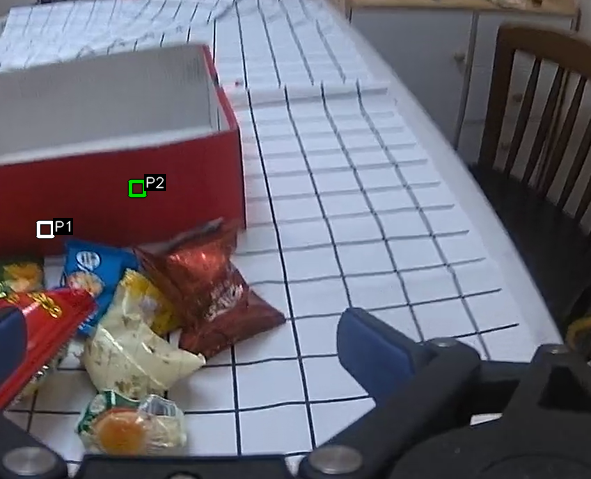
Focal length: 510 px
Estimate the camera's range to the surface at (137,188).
39.9 cm.
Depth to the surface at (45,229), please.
Its depth is about 40.6 cm.
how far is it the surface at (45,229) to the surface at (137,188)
They're about 9.4 cm apart.
